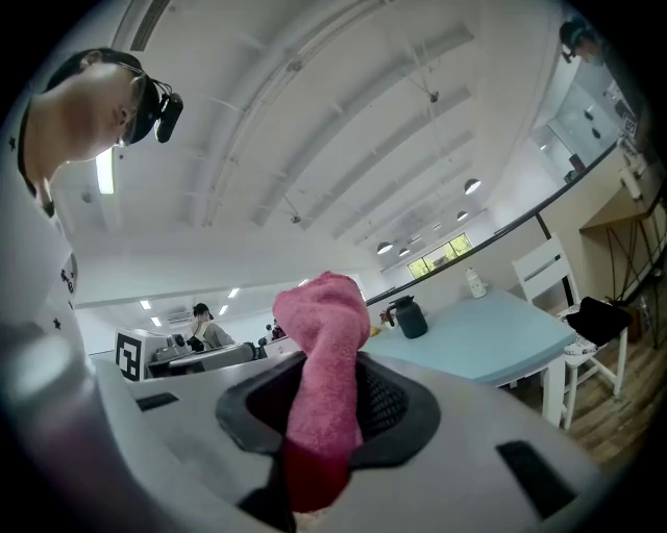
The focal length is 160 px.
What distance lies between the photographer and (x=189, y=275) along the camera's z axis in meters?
2.087

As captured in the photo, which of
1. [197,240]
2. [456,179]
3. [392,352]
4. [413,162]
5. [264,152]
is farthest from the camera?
[456,179]

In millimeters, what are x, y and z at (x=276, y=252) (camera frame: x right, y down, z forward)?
(-1322, -448, 3558)

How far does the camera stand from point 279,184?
2.764 m

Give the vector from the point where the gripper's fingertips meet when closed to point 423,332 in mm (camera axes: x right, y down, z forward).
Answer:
(465, 257, 599)

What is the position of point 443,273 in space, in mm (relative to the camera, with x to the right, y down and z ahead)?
(742, 11, 935)

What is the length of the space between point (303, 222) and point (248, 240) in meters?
1.681

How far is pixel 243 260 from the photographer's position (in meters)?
2.900

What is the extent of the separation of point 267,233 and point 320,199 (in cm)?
157.7

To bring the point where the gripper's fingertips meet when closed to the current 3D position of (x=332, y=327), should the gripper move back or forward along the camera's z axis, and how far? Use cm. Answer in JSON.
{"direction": "back", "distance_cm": 1.9}

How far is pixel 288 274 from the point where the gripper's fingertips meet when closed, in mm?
3634

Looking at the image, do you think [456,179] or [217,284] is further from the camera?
[456,179]

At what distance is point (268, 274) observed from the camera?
10.567 feet

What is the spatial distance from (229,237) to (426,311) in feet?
11.269

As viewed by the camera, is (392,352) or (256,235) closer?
(392,352)

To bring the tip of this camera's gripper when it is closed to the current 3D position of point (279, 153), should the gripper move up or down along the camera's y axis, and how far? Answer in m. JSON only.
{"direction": "up", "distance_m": 2.009}

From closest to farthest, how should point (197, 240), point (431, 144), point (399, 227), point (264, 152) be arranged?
point (264, 152) → point (197, 240) → point (431, 144) → point (399, 227)

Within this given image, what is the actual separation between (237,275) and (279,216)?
1.681 meters

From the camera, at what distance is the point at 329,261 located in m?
4.829

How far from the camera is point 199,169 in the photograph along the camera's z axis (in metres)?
1.610

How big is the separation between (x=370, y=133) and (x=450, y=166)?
128.95 inches

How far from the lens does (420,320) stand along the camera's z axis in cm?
72.1

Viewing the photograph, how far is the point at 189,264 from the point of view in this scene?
212.9cm

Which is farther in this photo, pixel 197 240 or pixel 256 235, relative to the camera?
pixel 256 235

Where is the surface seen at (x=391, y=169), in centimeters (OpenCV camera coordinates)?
(153.9, -271.4, 360.0)

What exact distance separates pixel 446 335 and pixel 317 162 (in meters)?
3.357

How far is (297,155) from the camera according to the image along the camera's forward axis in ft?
7.779
